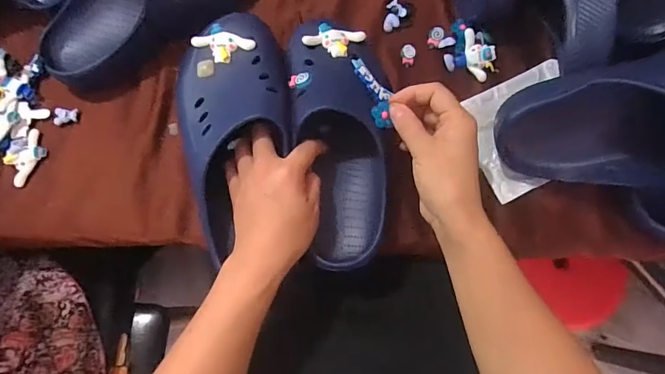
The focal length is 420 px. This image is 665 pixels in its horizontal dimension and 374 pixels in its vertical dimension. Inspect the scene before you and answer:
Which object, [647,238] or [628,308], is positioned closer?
[647,238]

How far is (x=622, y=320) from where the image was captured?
3.032 ft

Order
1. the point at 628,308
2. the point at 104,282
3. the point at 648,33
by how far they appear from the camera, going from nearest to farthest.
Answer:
1. the point at 648,33
2. the point at 104,282
3. the point at 628,308

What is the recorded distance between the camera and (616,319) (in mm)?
939

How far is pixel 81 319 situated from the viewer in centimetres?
53.9

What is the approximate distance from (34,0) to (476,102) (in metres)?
0.509

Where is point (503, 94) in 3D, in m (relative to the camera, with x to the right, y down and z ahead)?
(0.184, -0.100, 0.454)

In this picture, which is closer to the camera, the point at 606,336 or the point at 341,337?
the point at 341,337

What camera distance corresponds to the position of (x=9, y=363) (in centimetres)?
46.4

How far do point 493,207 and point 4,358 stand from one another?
55.3cm

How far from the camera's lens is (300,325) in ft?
1.507

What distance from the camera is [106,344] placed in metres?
0.564

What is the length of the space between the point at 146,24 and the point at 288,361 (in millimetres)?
388

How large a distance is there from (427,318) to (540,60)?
308 mm

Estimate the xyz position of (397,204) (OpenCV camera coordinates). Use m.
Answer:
(0.068, 0.019, 0.444)

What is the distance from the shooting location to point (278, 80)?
16.16 inches

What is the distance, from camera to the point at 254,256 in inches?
13.90

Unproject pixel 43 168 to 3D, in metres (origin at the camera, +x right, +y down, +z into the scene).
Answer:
(-0.314, -0.020, 0.459)

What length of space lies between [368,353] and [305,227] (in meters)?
0.172

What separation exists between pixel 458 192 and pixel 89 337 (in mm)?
498

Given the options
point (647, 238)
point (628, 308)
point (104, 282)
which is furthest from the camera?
point (628, 308)

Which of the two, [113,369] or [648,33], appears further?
[113,369]

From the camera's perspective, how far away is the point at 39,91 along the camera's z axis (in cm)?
47.6
